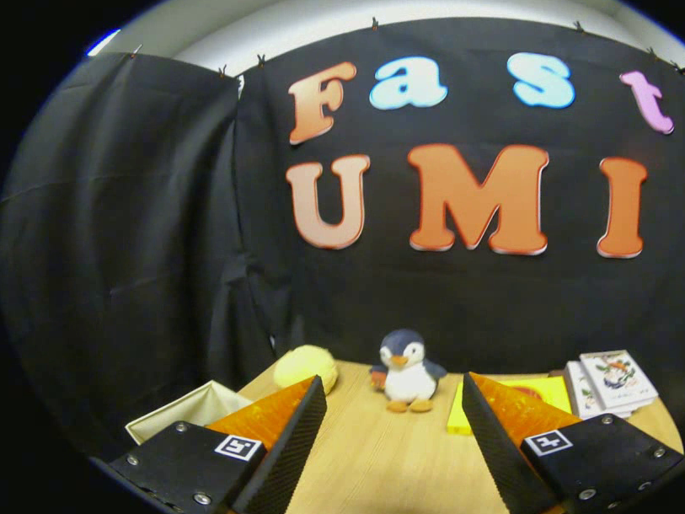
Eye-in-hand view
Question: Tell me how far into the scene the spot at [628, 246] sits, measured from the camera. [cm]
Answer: 41.5

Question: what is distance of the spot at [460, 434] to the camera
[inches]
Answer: 16.0

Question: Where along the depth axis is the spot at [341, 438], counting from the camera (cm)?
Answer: 46.0

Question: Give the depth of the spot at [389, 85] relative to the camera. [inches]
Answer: 25.1

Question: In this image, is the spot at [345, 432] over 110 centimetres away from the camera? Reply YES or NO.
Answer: NO

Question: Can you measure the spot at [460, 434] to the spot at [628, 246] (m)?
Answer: 0.669

